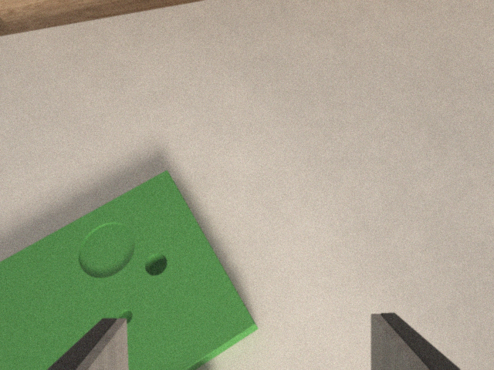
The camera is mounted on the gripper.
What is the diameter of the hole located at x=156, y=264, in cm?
Roughly 1.9 centimetres

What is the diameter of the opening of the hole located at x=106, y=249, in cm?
Roughly 4.9 centimetres

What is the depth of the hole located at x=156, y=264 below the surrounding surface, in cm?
Roughly 1.4 centimetres

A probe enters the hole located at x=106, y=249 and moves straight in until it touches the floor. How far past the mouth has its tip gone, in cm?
Roughly 0.3 centimetres

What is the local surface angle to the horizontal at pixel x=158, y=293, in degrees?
Roughly 0°

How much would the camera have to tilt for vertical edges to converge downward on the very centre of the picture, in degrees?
Roughly 30°

